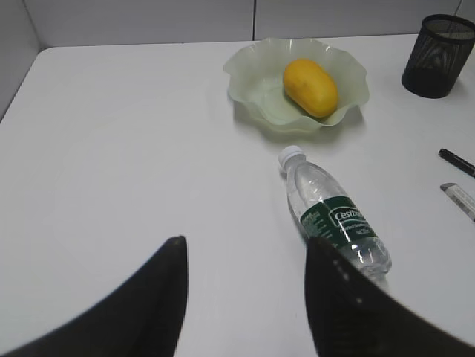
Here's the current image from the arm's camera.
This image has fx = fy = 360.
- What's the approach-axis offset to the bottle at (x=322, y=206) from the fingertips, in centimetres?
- 23.6 centimetres
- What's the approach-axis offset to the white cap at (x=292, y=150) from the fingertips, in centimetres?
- 32.3 centimetres
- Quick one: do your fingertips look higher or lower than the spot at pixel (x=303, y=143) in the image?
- lower
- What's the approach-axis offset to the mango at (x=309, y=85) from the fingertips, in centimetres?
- 42.5 centimetres
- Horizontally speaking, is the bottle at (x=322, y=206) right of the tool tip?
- yes
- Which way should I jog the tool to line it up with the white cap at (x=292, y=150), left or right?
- right
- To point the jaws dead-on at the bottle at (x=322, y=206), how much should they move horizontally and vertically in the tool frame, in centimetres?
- 8.4 centimetres to the right, 10.2 centimetres down
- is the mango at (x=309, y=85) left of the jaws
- no
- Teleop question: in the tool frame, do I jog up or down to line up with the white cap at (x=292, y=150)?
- down
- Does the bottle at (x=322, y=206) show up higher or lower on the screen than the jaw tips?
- higher
